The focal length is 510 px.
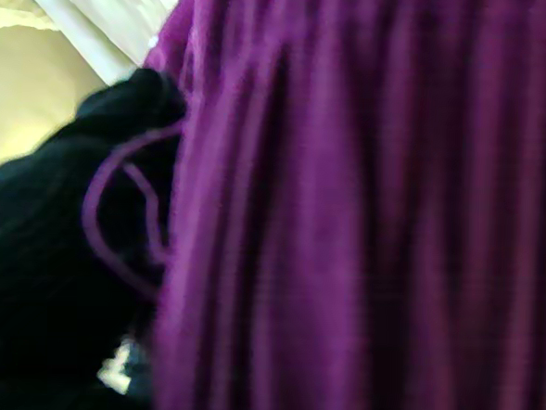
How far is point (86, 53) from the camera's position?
0.757 metres

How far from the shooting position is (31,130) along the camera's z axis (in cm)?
64.9

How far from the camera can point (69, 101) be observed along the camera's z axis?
695mm

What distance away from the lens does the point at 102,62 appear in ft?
2.447

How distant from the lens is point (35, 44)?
0.748 metres

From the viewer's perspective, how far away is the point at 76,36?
0.769 metres
